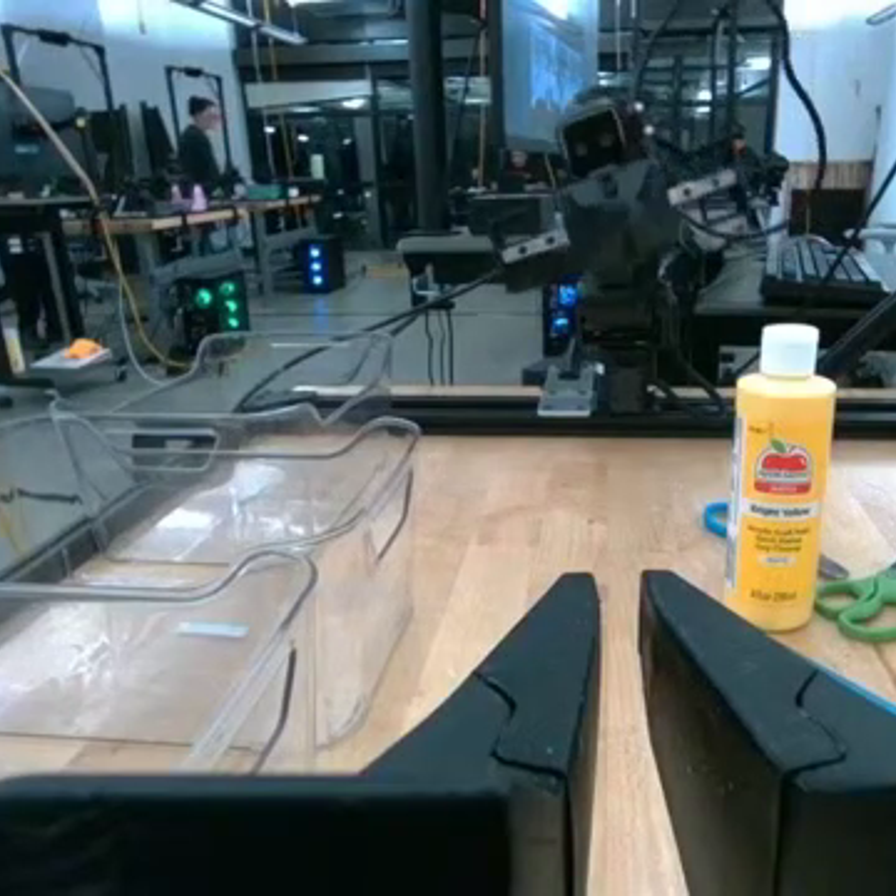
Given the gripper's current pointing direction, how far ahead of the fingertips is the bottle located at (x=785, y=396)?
Around 28.4 centimetres to go.
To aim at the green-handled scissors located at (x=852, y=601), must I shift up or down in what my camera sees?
The answer is down.
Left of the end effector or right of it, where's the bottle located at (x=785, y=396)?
From what I can see, right.
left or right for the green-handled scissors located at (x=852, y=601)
Right, judging by the image.
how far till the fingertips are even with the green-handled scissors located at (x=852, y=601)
31.8 centimetres or so.
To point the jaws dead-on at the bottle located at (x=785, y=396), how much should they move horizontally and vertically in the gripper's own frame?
It's 11.1 centimetres to the right and 5.2 centimetres down in the gripper's frame.
